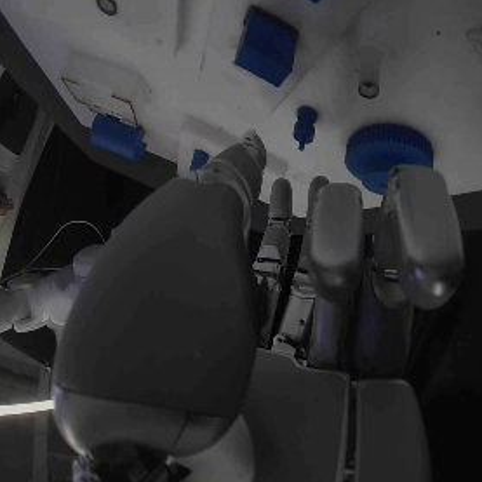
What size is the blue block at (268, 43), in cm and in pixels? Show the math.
Actual size: about 2.0 cm
Opposite edges: (254, 73), (279, 22)
Size in the image = sqrt((279 - 254)^2 + (73 - 22)^2) = 57 px
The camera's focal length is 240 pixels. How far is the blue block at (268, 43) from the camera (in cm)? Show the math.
Distance from the camera = focal length * actual size / size in the image = 240 * 2.0 / 57 = 8.4 cm
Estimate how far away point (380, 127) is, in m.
0.114
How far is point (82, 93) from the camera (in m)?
0.167
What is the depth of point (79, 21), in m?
0.107
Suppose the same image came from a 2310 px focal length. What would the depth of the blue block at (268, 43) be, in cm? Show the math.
Distance from the camera = focal length * actual size / size in the image = 2310 * 2.0 / 57 = 81.1 cm
